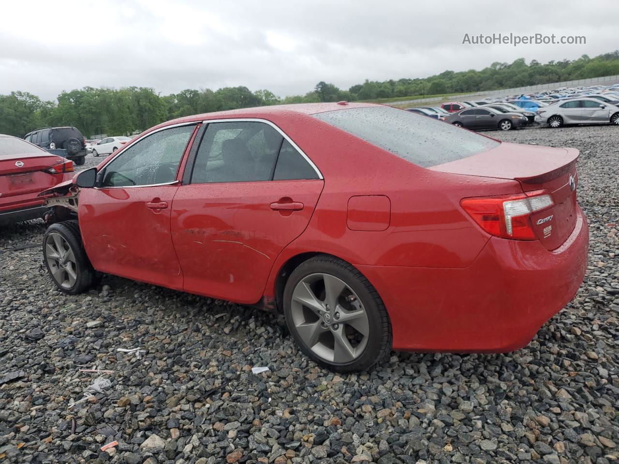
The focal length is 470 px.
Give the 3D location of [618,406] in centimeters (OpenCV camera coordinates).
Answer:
(153, 87, 235)

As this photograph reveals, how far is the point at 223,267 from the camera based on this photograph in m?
3.17

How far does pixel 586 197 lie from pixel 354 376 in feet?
18.8

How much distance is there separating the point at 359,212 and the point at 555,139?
1653 centimetres

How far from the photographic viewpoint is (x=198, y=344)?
3.37 meters

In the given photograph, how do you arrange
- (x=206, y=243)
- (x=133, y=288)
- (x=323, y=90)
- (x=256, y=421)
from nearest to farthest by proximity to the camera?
(x=256, y=421), (x=206, y=243), (x=133, y=288), (x=323, y=90)

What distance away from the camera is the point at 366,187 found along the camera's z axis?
247 cm

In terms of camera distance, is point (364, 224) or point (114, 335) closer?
point (364, 224)

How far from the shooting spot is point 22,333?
3764 mm

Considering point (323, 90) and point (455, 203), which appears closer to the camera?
point (455, 203)

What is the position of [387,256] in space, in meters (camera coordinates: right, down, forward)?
(0.40, 0.13, 2.39)

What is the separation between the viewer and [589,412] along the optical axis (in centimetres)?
232

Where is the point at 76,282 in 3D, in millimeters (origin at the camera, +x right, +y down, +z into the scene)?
(-2180, 472, 4418)

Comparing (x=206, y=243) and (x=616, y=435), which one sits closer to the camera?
(x=616, y=435)

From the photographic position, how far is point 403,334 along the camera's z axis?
2506mm

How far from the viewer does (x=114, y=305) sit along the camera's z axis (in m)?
4.20

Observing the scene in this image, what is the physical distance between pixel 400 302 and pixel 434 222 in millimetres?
466

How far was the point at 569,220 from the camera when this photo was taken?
265 centimetres

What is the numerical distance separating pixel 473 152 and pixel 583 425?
1560mm

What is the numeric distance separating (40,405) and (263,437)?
1.40m

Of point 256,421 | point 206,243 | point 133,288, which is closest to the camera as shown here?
point 256,421

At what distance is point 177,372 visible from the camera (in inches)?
119

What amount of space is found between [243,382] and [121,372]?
0.85 metres
